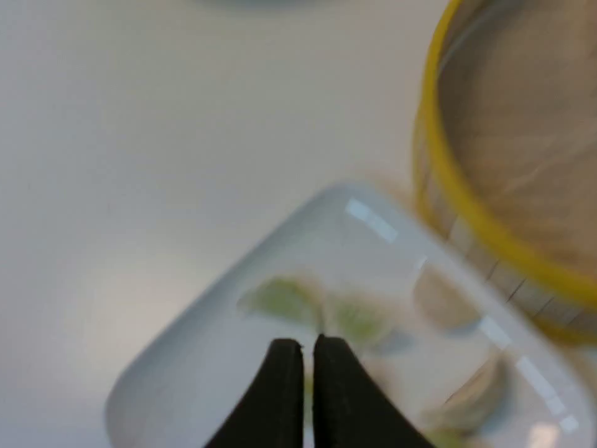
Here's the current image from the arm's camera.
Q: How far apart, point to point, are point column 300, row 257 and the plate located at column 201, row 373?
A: About 10.8 cm
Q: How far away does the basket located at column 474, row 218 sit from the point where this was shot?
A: About 33.8 cm
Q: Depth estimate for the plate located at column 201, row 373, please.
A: About 38.9 cm
